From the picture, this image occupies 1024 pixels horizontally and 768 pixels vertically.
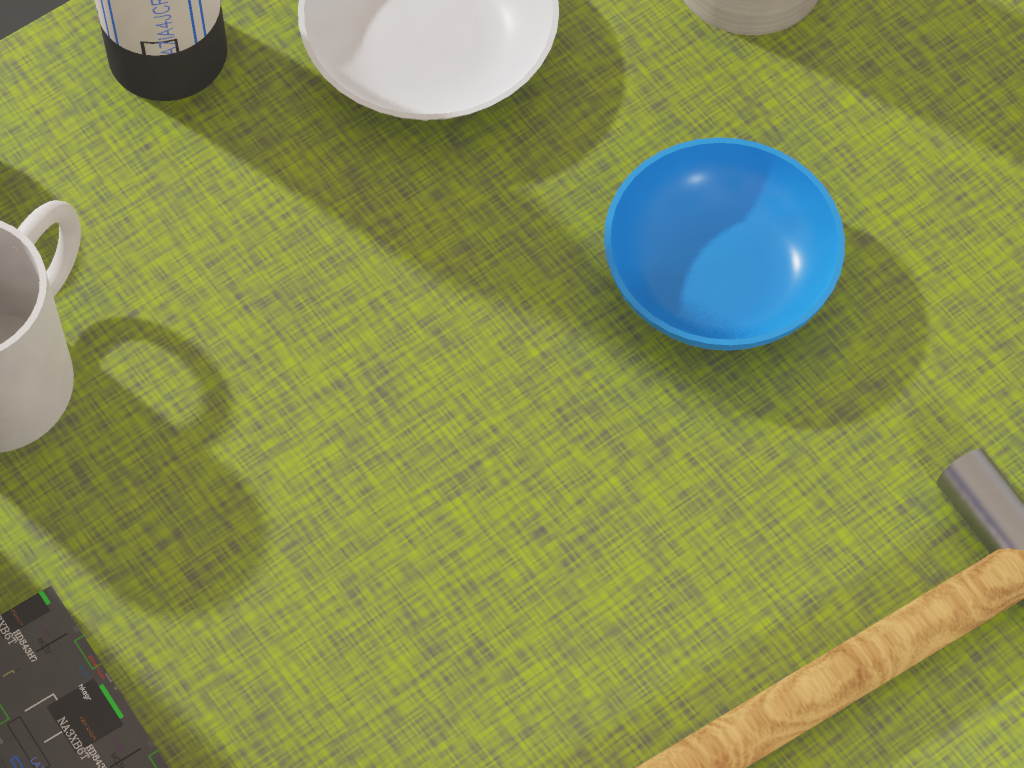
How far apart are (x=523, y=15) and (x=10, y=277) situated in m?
0.293

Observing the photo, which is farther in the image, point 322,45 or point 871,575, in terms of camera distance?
point 322,45

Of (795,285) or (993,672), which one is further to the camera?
(795,285)

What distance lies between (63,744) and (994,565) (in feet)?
1.369

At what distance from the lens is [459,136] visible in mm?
1374

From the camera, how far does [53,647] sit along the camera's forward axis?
123.3cm

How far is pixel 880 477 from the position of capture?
128.9 centimetres

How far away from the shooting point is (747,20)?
1.392 meters

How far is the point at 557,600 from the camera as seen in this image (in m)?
1.260

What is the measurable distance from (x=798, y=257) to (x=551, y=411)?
0.143 metres

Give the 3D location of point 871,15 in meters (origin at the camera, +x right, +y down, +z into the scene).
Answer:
(0.181, -0.186, 1.409)

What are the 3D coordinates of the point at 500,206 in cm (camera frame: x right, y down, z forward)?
(-0.6, -8.6, 135.6)

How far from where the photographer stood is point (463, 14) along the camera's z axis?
1403 millimetres

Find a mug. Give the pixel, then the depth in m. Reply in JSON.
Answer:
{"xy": [42, 338], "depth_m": 1.240}

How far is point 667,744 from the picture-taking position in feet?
4.030

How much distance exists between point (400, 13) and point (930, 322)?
1.014 ft

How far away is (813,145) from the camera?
1.373m
